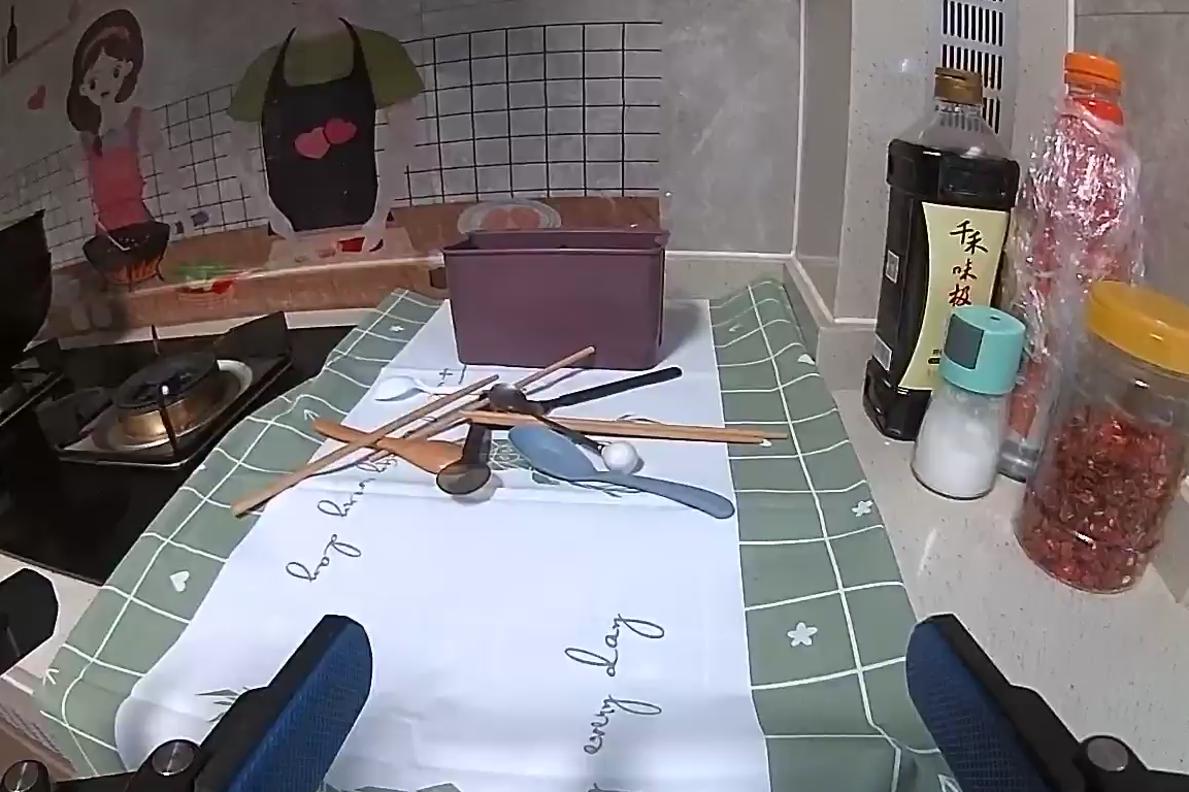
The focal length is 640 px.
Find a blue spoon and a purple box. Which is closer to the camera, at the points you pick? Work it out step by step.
Blue spoon: at (541, 447), depth ≈ 41.2 cm
Purple box: at (530, 298), depth ≈ 51.6 cm
Compare the depths: 41.2 < 51.6
Closer to the camera: blue spoon
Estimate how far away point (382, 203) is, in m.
0.66
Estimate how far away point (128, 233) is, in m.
0.67
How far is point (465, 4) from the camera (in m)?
0.54
